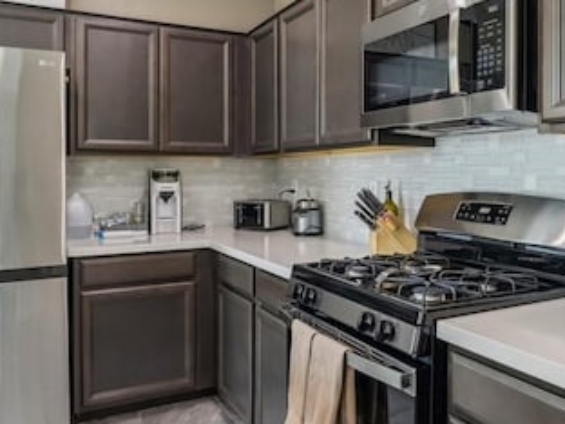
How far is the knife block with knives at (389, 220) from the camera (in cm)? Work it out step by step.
Edges: (367, 187), (398, 255)
True size ~ 32.1 cm
Size in the image = sqrt((398 - 367)**2 + (255 - 187)**2) = 75 px
Focal length ~ 560 px
Depth = focal length * true size / size in the image = 560 * 32.1 / 75 = 239.7 cm
